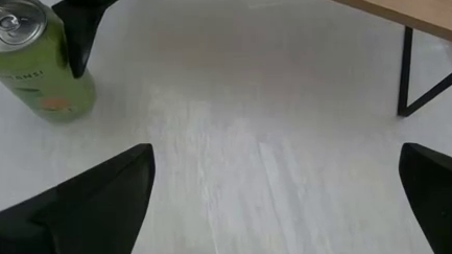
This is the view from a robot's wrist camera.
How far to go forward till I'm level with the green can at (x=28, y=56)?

14cm

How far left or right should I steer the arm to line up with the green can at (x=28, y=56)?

17cm left

